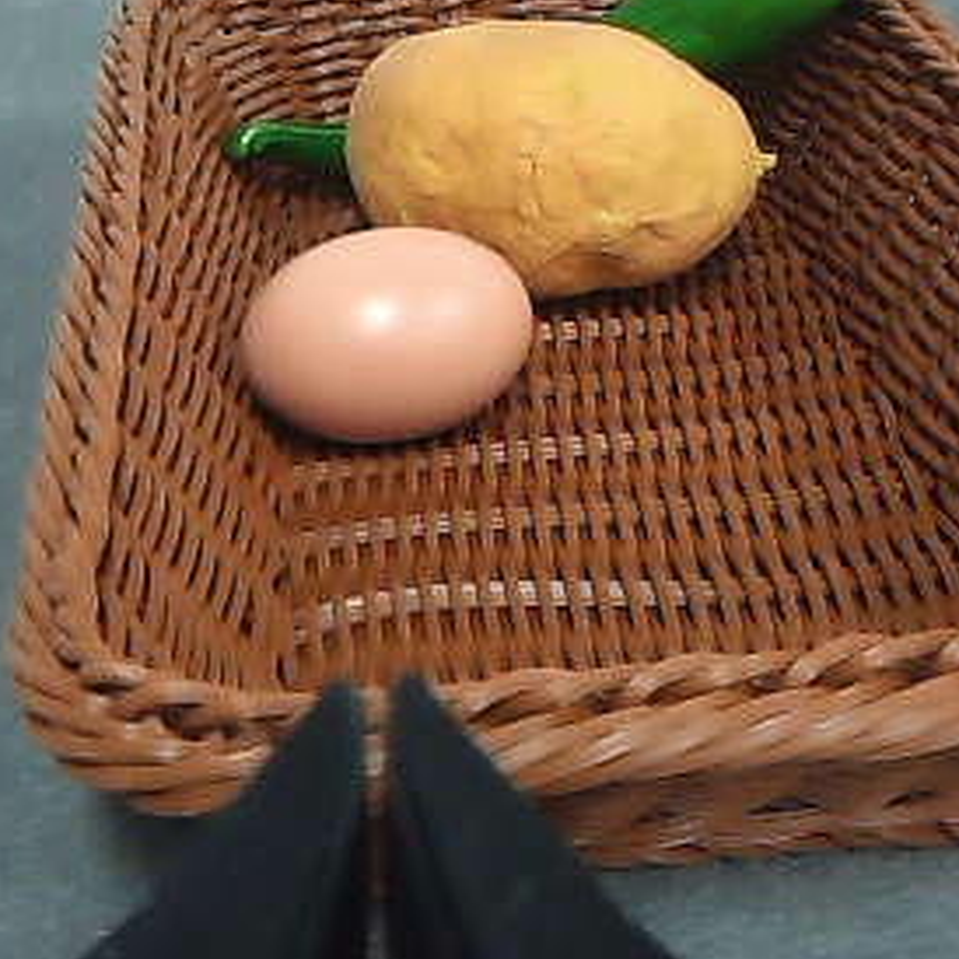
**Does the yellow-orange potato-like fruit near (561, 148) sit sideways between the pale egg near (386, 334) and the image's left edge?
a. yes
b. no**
b.

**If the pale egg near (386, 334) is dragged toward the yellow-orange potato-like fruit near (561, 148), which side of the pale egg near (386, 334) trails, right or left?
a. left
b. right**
a.

